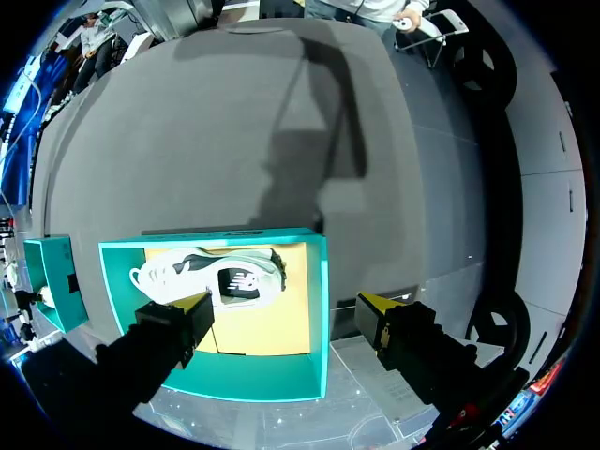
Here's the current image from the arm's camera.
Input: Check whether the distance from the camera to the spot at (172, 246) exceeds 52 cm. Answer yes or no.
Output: No
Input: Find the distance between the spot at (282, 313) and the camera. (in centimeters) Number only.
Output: 37.4
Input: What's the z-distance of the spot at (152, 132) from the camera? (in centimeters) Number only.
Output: 34.2
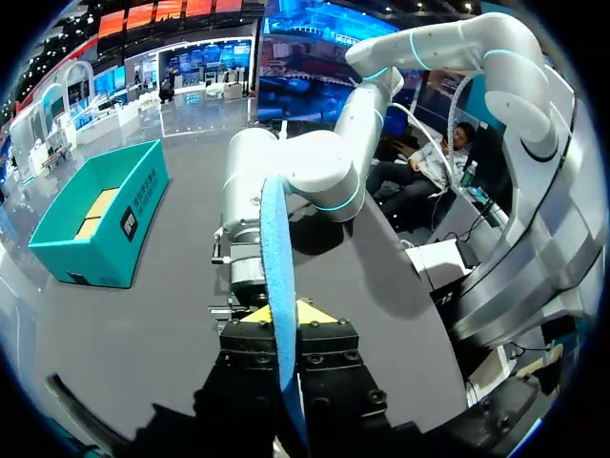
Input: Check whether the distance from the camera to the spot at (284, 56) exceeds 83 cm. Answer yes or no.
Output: Yes
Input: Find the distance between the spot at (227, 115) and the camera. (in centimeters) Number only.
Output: 354.4
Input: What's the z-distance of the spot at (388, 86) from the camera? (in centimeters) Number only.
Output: 37.0
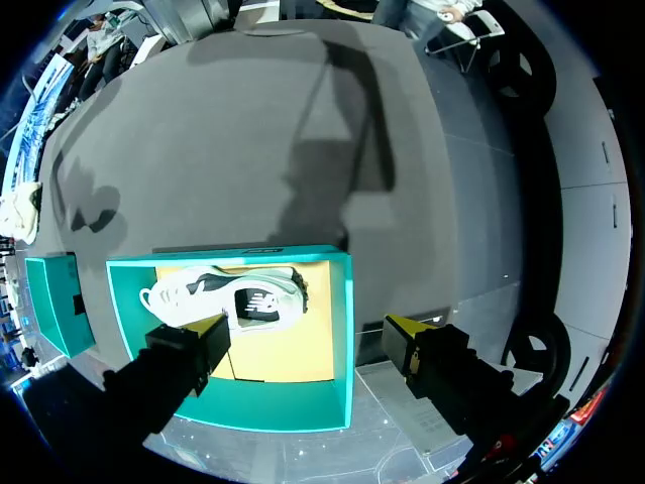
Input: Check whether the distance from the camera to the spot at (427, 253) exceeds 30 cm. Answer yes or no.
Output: Yes
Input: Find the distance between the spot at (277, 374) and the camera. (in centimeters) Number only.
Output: 37.0
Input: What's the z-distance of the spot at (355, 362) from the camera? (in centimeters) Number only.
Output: 39.1
